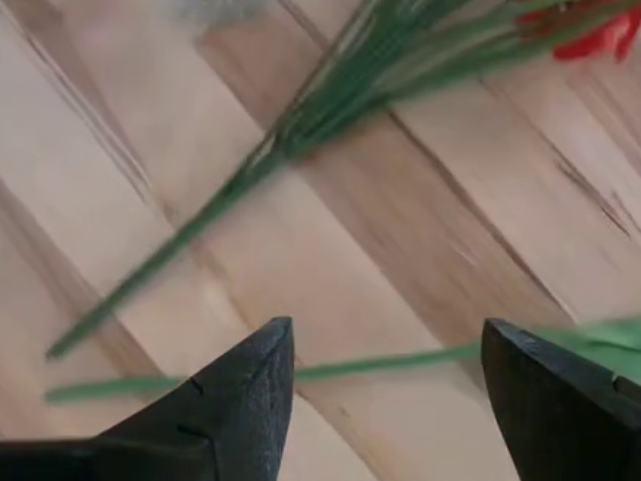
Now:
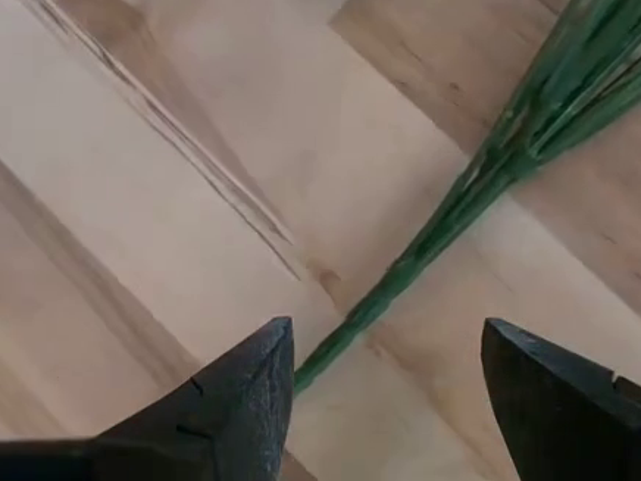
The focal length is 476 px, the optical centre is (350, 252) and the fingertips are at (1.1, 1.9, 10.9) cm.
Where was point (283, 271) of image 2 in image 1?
[138, 200]
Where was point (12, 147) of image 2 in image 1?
out of view
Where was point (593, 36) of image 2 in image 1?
[346, 68]
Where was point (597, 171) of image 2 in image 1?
[346, 158]
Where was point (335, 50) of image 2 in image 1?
[193, 61]
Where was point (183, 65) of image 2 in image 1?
[86, 53]
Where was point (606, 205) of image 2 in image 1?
[350, 181]
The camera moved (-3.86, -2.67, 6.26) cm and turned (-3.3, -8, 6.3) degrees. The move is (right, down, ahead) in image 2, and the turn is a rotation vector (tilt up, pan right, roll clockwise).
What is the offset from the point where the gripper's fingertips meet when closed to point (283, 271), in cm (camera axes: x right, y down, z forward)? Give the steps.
Match in image 1: (138, 200)
Lens distortion: small
With the camera's turn undone = (138, 200) rotated by (3.3, 8, -6.3) degrees = (207, 194)
Parallax in y = 194 − 271 = -77 px
Pixels from centre = 194 − 252 = -58 px
Depth = (focal length × move down − pixels from centre × move ahead) ÷ parallax = (476 × (-2.67) − (-58) × 6.26) ÷ (-77) = (-1270.92 − (-363.08)) ÷ (-77) = -907.84 ÷ (-77) = 11.8 cm
Right of the camera = (x − centre x) × depth ÷ focal length = (283 − 350) × 11.8 ÷ 476 = -1.7 cm
Down from the camera = (y − centre y) × depth ÷ focal length = (271 − 252) × 11.8 ÷ 476 = 0.5 cm
Offset = (right, down, depth) − fingertips = (-1.7, 0.5, 11.8) − (1.1, 1.9, 10.9) = (-2.8, -1.4, 0.9) cm
Between the fingers? maybe
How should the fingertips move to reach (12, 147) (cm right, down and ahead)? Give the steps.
Match in image 1: out of view, so can't triangulate
Depth by eye ≈ 13.2 cm
Right of the camera ≈ -9.5 cm
Down from the camera ≈ -3.0 cm
Offset = (right, down, depth) − fingertips = (-9.5, -3.0, 13.2) − (1.1, 1.9, 10.9) = (-10.6, -4.9, 2.3) cm
Between the fingers? no
